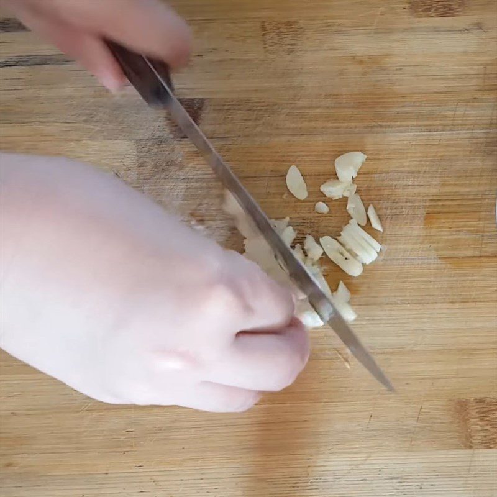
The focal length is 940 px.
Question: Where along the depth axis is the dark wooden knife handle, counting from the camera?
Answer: 0.441 m

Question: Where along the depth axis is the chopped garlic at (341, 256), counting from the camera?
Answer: 0.444 m

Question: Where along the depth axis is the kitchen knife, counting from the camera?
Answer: 0.445 m

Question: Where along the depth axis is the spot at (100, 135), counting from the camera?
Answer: 0.462 m

